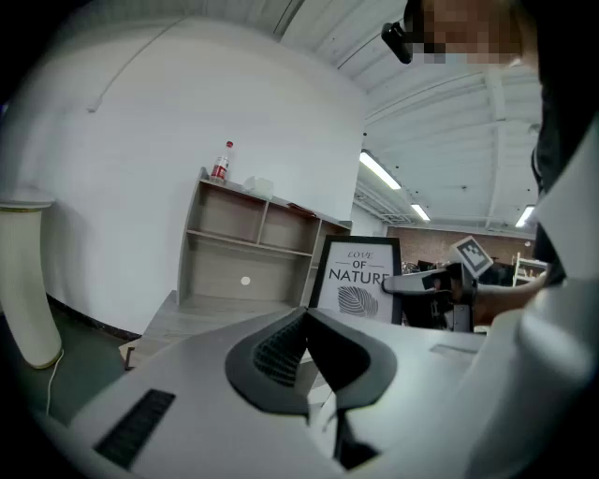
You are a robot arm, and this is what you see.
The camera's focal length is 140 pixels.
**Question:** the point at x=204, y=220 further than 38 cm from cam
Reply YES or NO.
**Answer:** YES

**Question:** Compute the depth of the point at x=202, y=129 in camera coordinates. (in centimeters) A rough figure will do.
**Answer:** 51 cm

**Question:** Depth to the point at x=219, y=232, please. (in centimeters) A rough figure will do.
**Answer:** 63 cm

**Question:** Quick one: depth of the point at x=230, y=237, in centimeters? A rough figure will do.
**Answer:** 65 cm

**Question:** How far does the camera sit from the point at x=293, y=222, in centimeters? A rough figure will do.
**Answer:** 82 cm

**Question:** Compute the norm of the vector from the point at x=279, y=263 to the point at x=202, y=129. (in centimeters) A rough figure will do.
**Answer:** 84 cm

